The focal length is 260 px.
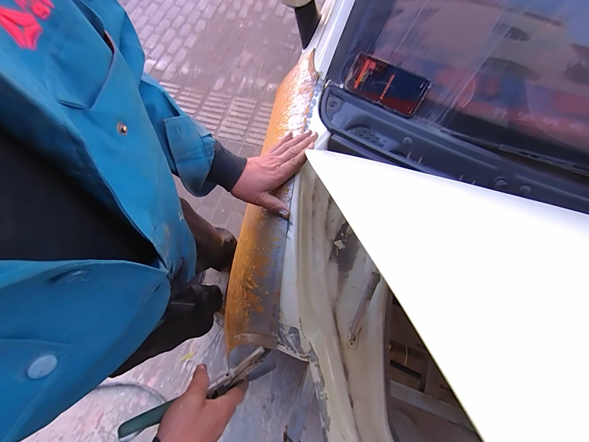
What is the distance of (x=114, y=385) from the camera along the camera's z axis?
1.093 metres

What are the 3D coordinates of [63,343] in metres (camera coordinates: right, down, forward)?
(-0.164, 0.087, 0.184)

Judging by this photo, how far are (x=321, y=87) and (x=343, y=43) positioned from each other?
9.8 cm

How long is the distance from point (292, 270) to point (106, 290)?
29.1 centimetres

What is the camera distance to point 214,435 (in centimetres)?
36.2

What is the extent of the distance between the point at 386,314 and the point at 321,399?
17.6 cm

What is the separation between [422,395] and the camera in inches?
28.71

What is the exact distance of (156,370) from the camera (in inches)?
45.32

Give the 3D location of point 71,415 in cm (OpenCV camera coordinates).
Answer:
(-86.8, 75.9, 101.5)

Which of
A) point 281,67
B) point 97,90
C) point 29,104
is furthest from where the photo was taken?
point 281,67

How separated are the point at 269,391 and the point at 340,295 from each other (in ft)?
2.897

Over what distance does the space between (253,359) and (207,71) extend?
2240 millimetres

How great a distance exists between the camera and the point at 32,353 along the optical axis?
0.561 feet

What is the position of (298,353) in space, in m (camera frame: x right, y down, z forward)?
(0.006, 0.214, 0.422)

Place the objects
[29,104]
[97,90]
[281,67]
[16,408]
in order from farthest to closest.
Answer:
[281,67]
[97,90]
[16,408]
[29,104]

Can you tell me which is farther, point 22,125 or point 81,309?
point 81,309

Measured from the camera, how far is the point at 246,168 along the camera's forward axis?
1.550ft

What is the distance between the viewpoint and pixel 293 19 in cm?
221.2

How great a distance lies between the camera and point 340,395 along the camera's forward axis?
1.489 ft

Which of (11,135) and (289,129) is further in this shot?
(289,129)

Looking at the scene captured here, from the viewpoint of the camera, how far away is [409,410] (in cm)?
110.4

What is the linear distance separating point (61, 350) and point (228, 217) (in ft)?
4.457
